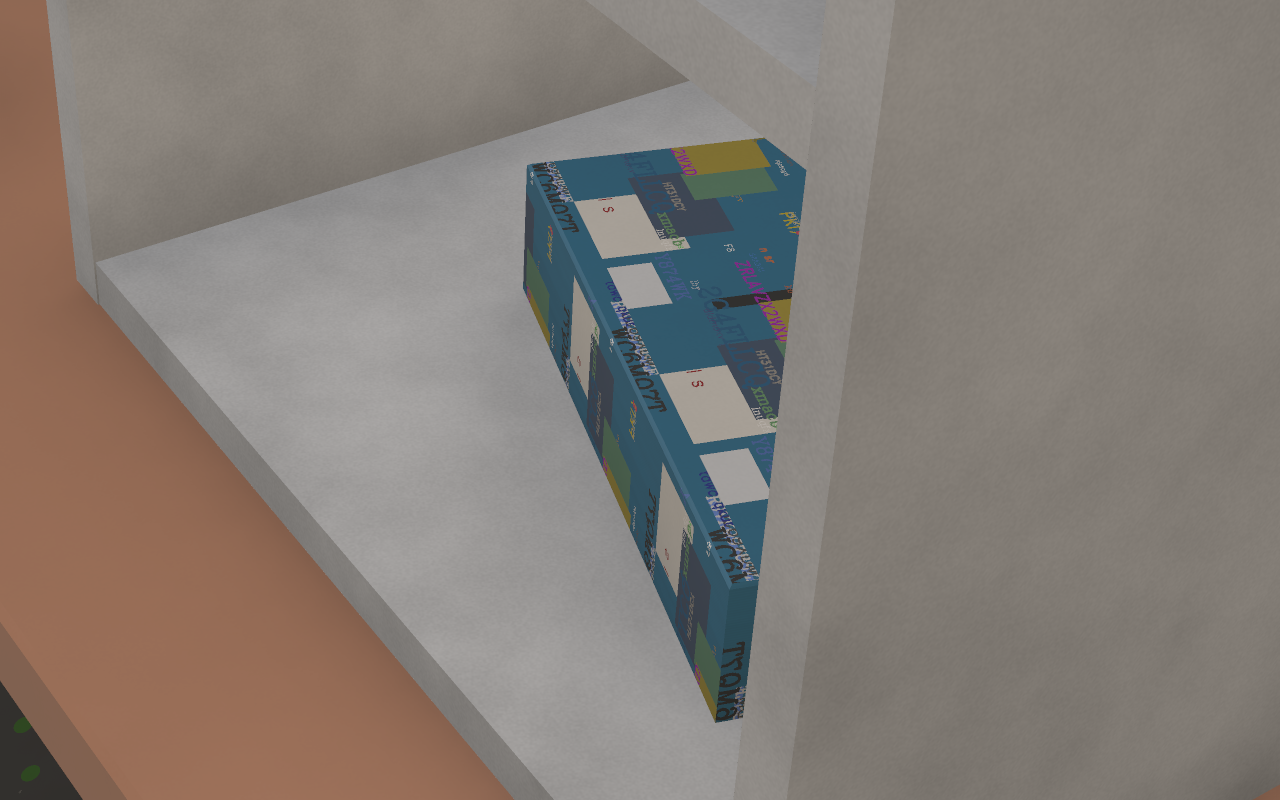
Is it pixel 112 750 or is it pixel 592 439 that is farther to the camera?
pixel 592 439

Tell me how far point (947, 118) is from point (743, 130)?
35.7 cm

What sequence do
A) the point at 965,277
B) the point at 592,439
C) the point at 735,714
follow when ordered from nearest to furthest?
the point at 965,277 < the point at 735,714 < the point at 592,439

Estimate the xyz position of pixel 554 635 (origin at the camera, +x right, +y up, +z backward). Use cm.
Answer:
(-1.8, -5.0, -50.6)

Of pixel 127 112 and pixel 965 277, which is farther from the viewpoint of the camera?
pixel 127 112

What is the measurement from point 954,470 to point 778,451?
0.029 metres

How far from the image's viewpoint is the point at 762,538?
476 mm

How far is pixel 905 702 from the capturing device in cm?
39.4

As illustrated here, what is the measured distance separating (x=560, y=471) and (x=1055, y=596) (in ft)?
0.562

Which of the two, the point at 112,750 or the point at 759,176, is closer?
the point at 112,750

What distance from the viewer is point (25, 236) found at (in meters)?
0.639

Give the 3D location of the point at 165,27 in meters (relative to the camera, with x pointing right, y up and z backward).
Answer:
(-0.115, 0.090, -0.578)

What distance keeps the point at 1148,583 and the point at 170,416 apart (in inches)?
10.34

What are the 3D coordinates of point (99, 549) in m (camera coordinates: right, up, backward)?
(-0.123, -0.034, -0.543)

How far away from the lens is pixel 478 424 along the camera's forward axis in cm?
56.1

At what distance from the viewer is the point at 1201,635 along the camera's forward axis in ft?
1.453

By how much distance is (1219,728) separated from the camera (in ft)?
1.539

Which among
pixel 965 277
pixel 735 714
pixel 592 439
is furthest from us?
pixel 592 439

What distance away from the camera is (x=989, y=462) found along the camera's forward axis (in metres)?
0.369

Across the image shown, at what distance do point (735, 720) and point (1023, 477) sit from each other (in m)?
0.131

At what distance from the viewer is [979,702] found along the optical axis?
40.8 centimetres

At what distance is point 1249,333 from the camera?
39.3 centimetres

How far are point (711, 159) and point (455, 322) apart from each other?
7.5cm
